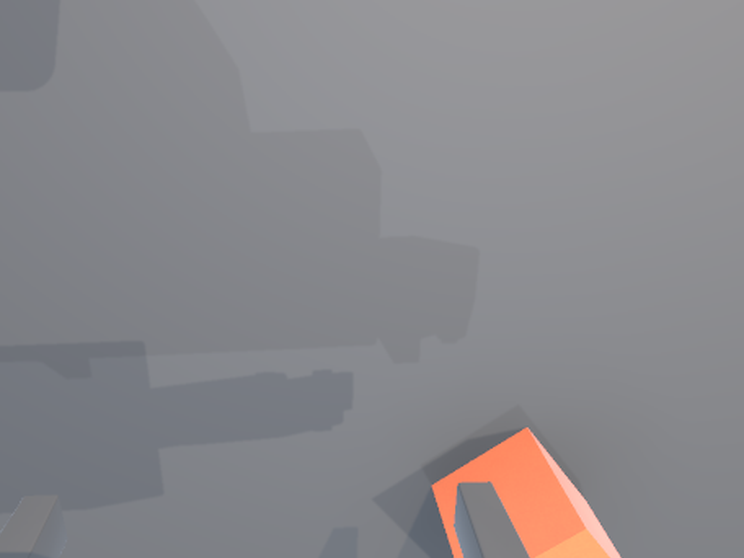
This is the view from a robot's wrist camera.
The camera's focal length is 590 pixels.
The lateral and vertical move bringing the gripper in line with the block is 7.0 cm to the right and 2.3 cm down.
Measured along the approach axis, the fingertips are short of the block by 1.4 cm.
